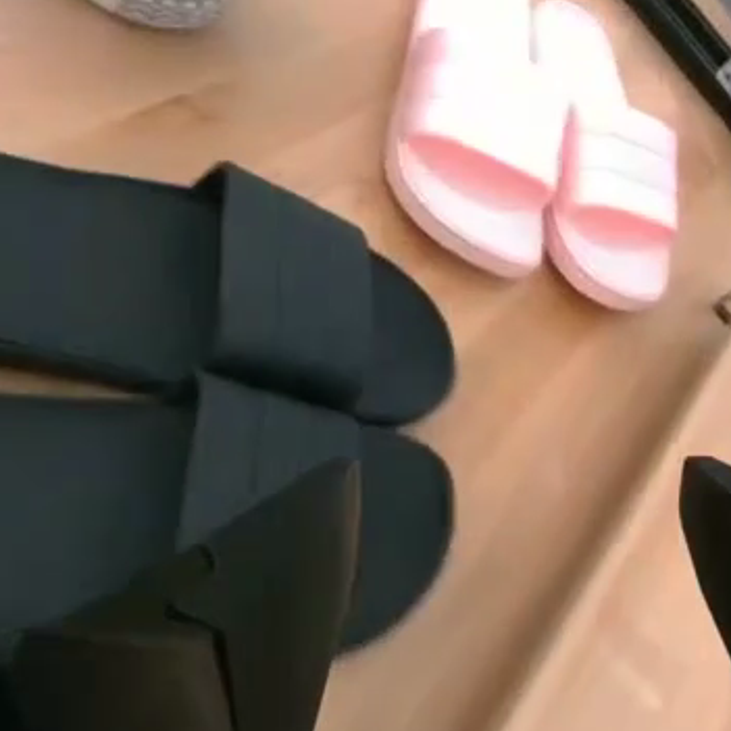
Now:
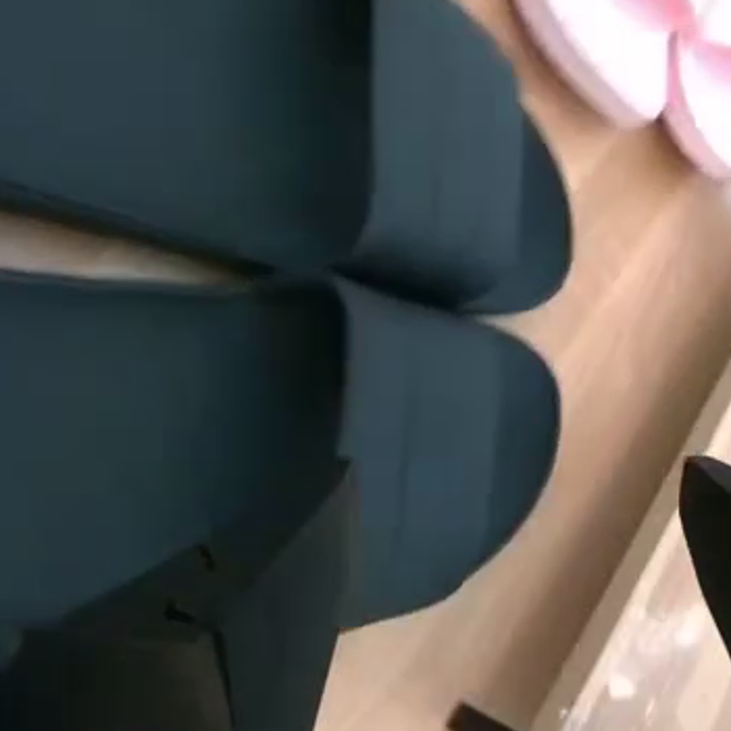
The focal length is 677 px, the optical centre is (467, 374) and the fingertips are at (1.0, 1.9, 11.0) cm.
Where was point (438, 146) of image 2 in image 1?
[280, 282]
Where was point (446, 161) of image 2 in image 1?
[288, 291]
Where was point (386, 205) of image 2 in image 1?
[235, 317]
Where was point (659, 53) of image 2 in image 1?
[535, 222]
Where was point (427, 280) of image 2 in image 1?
[294, 378]
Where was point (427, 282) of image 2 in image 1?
[295, 380]
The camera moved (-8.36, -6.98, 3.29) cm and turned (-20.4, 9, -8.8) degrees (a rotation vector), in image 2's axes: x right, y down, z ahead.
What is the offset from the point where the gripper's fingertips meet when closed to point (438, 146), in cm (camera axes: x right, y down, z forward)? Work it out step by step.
Same point in image 1: (280, 282)
Lens distortion: small
Without the rotation = (280, 282) rotated by (20.4, -9, 8.8) degrees = (164, -48)
Disparity in x = 164 - 438 = -274 px
Pixels from centre = 164 - 467 = -303 px
Depth = (focal length × move right - pixels from centre × move ahead) / disparity = (677 × (-8.36) - (-303) × 3.29) / (-274) = (-5659.72 - (-996.87)) / (-274) = -4662.85 / (-274) = 17.0 cm
Right of the camera = (x - centre x) × depth / focal length = (438 - 467) × 17.0 / 677 = -0.7 cm
Down from the camera = (y - centre y) × depth / focal length = (146 - 374) × 17.0 / 677 = -5.7 cm
From the fingertips = (right, down, depth) - fingertips = (-0.7, -5.7, 17.0) - (1.0, 1.9, 11.0) = (-1.7, -7.6, 6.0) cm
If I closed now, would that point be between the fingertips? no
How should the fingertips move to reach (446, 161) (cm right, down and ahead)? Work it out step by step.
Same point in image 1: (288, 291)
Lens distortion: small
Without the rotation = (288, 291) rotated by (20.4, -9, 8.8) degrees = (174, -33)
Disparity in x = 174 - 446 = -272 px
Pixels from centre = 174 - 467 = -293 px
Depth = (focal length × move right - pixels from centre × move ahead) / disparity = (677 × (-8.36) - (-293) × 3.29) / (-272) = (-5659.72 - (-963.97)) / (-272) = -4695.75 / (-272) = 17.3 cm
Right of the camera = (x - centre x) × depth / focal length = (446 - 467) × 17.3 / 677 = -0.5 cm
Down from the camera = (y - centre y) × depth / focal length = (161 - 374) × 17.3 / 677 = -5.4 cm
From the fingertips = (right, down, depth) - fingertips = (-0.5, -5.4, 17.3) - (1.0, 1.9, 11.0) = (-1.5, -7.3, 6.3) cm
If I closed now, would that point be between the fingertips? no
